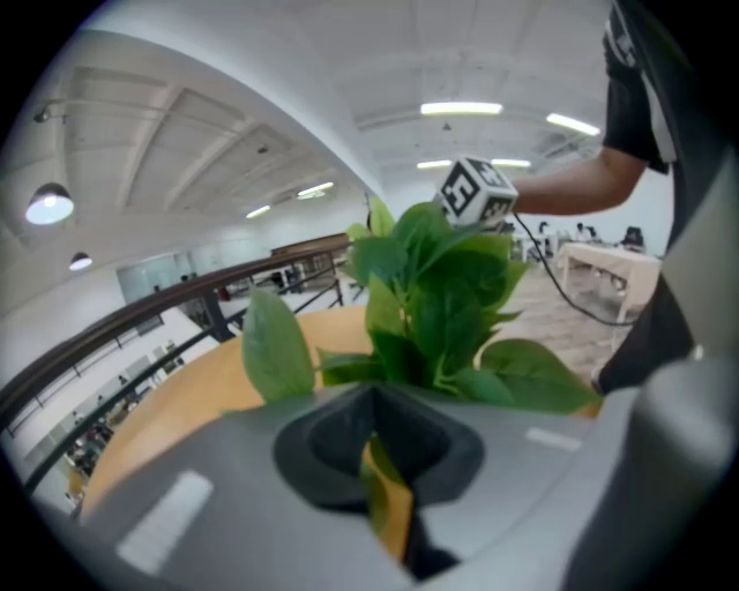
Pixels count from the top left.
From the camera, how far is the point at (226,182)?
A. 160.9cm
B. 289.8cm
B. 289.8cm
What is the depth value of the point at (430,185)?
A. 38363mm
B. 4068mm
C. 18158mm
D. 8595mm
B. 4068mm
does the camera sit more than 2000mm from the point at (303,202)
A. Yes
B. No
A. Yes
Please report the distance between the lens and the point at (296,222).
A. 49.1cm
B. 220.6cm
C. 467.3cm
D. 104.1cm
C. 467.3cm
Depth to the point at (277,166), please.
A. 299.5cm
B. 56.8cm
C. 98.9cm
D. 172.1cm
A. 299.5cm
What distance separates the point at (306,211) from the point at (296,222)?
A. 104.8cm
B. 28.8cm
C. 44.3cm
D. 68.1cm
C. 44.3cm
